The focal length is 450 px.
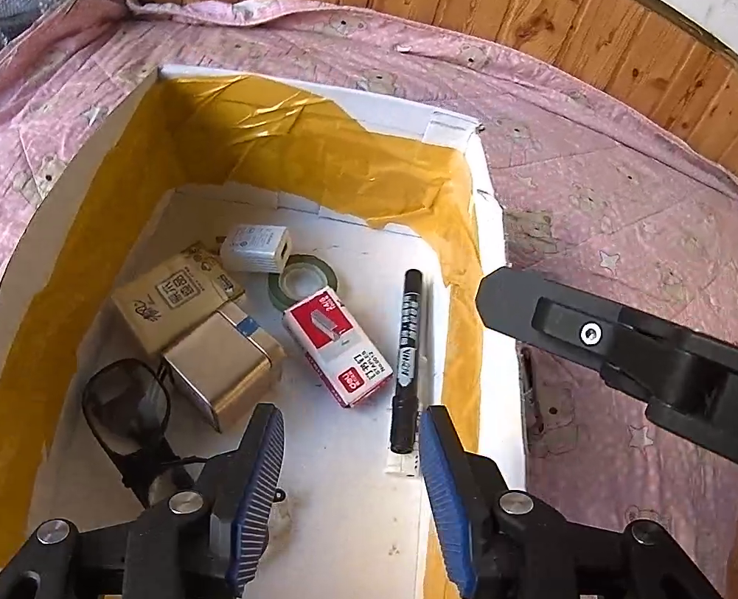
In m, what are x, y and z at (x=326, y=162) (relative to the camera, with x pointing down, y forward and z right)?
(-0.100, 0.320, -0.031)

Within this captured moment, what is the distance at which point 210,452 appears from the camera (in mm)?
243

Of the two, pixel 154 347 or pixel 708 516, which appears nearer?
pixel 154 347

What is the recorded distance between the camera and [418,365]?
290mm

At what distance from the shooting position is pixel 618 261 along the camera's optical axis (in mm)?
421

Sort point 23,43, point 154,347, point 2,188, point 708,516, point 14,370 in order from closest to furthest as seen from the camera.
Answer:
point 14,370, point 154,347, point 708,516, point 2,188, point 23,43

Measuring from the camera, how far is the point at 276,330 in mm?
298

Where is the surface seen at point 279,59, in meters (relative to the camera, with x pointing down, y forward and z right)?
(-0.287, 0.481, -0.105)

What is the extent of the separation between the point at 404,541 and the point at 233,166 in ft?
0.938

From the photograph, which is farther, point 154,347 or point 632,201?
point 632,201

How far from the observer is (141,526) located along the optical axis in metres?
0.067

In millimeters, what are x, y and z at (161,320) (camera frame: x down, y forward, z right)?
(13, 257, -127)

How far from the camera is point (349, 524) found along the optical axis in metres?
0.238

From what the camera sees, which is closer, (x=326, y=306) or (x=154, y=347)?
(x=154, y=347)

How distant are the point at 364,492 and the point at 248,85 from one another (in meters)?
0.266

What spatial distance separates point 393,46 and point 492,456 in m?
0.556

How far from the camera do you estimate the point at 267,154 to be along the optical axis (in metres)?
0.314

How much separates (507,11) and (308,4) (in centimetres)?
26.9

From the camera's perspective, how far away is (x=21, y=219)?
0.980 feet

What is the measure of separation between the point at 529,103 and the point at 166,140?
0.489 metres

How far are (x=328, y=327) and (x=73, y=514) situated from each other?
19.8 centimetres

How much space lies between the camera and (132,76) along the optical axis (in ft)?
1.359

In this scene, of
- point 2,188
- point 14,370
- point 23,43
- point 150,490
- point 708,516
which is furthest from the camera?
point 23,43
